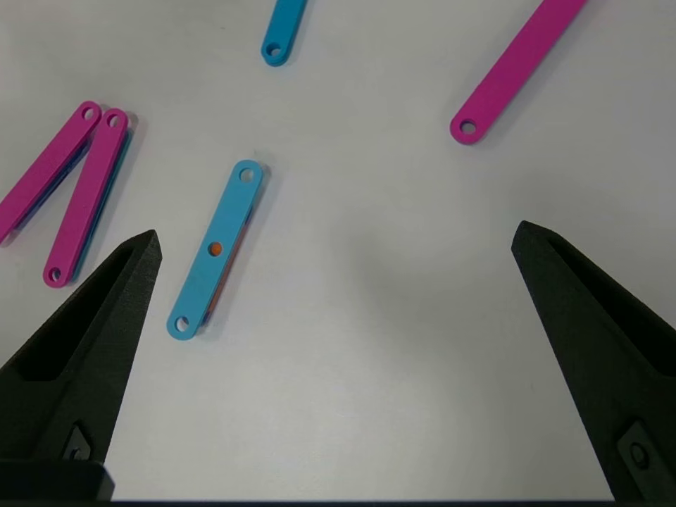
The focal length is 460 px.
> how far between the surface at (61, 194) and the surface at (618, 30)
approx. 14.6 inches
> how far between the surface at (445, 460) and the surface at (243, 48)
approx. 11.3 inches
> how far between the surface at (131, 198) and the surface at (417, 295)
approx. 7.9 inches
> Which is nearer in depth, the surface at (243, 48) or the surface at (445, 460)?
the surface at (445, 460)
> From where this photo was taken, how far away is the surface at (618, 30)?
approx. 11.0 inches
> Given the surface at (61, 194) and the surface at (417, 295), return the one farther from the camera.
the surface at (61, 194)
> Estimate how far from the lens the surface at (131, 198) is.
approx. 12.0 inches
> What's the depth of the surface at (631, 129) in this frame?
approx. 10.6 inches
